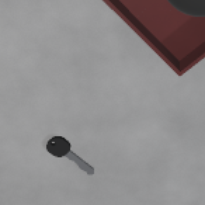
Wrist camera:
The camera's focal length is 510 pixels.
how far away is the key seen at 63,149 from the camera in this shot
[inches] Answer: 17 in.
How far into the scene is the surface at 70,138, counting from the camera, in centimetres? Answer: 44 cm.
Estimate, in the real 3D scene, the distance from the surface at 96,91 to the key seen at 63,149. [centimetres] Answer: 6 cm.
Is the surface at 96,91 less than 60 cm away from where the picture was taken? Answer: Yep.
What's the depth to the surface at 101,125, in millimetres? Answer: 429 mm.
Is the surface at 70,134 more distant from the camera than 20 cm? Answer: Yep.
